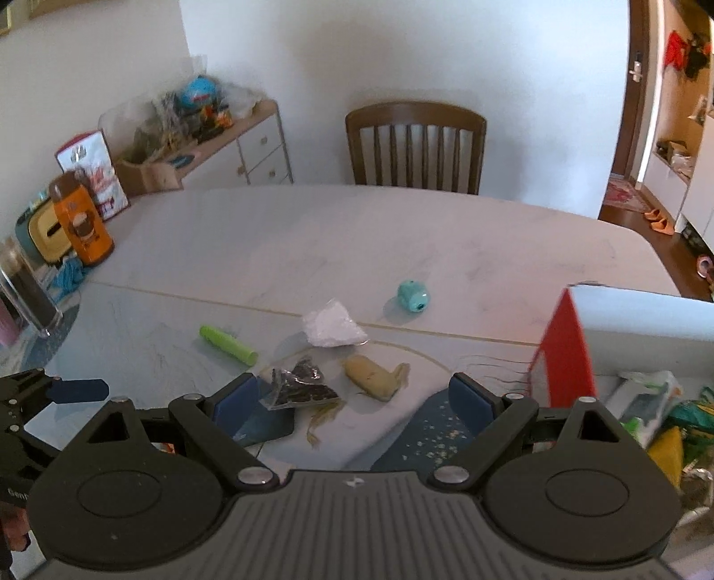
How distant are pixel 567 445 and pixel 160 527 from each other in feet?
0.265

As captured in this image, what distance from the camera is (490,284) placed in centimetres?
36.8

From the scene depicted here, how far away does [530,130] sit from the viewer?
942mm

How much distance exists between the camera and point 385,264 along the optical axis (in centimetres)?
41.0

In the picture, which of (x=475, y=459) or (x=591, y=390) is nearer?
(x=475, y=459)

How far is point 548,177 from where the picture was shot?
1036mm

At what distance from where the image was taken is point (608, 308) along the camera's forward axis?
0.208 m

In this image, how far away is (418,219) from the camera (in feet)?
1.550

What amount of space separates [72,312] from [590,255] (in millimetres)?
818

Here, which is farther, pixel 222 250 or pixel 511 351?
pixel 222 250

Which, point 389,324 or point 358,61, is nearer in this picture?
point 389,324

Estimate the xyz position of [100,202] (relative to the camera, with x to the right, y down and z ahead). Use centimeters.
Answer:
(-61.6, -23.1, 61.4)

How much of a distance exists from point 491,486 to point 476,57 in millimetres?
1177

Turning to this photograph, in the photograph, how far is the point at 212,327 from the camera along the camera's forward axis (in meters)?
0.342

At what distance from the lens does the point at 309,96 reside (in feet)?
3.456

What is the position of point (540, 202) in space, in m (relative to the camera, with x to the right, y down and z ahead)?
(0.724, -0.372, 1.116)

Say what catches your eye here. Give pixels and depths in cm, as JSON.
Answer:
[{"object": "dark packet", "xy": [301, 386], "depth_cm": 26.5}, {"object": "red box", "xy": [567, 352], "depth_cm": 19.3}]

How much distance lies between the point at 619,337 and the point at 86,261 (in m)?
0.803
